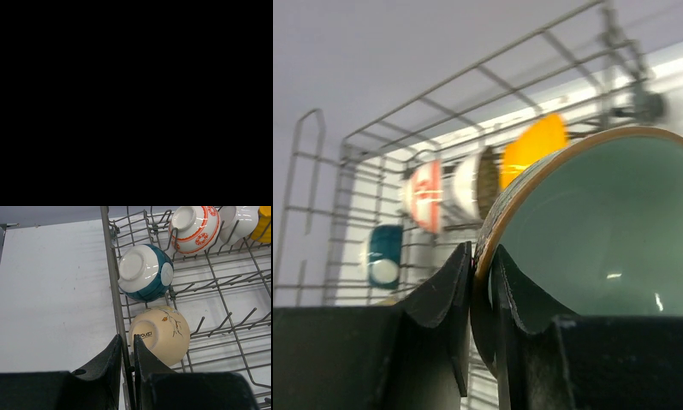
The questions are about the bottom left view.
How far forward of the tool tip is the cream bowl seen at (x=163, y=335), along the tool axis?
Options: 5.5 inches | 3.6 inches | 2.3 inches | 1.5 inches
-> 2.3 inches
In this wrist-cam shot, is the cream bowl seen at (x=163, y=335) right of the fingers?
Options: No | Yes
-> Yes
